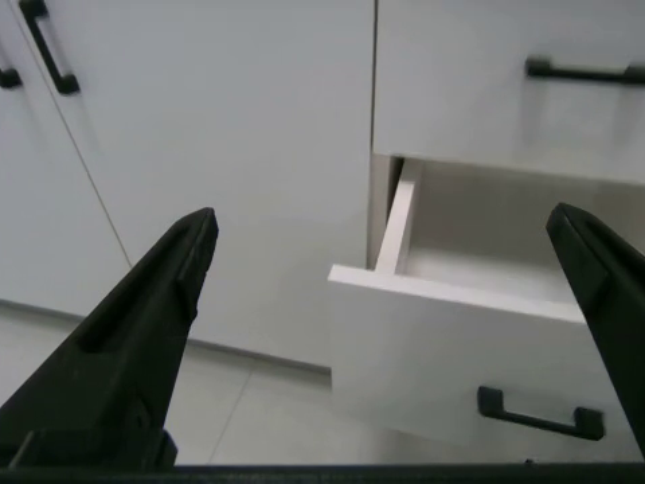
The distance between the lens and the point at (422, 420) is 17.2 inches.
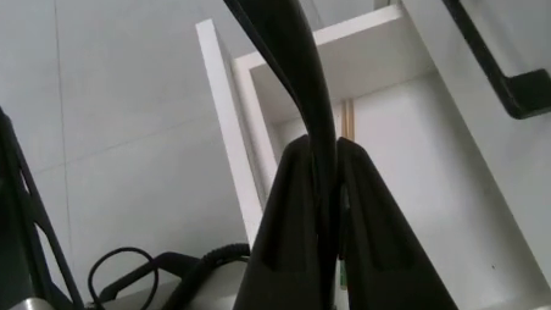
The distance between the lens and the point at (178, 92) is 41.7 inches.
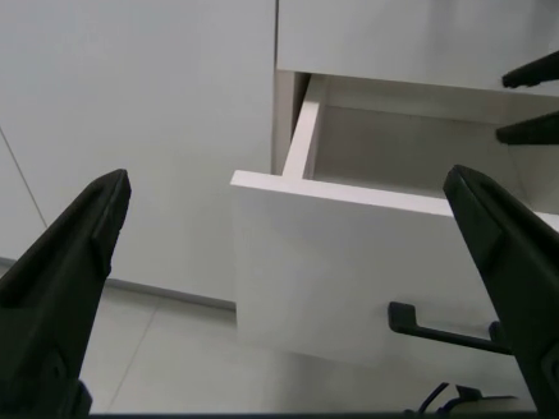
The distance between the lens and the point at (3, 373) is 2.5 inches.
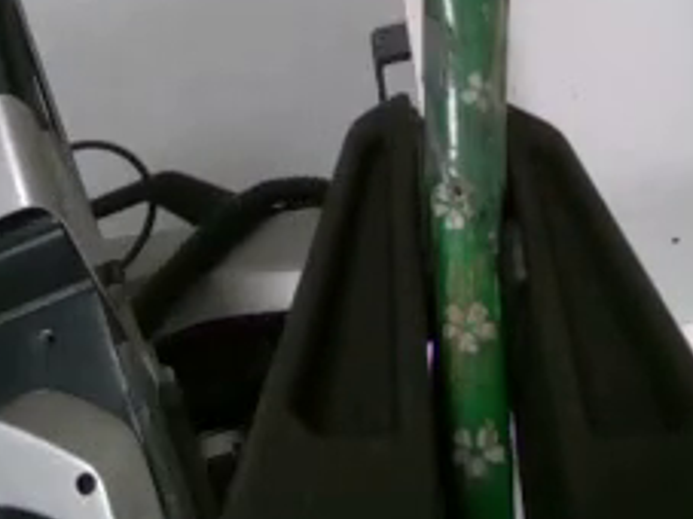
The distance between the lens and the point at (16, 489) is 13.9 inches.
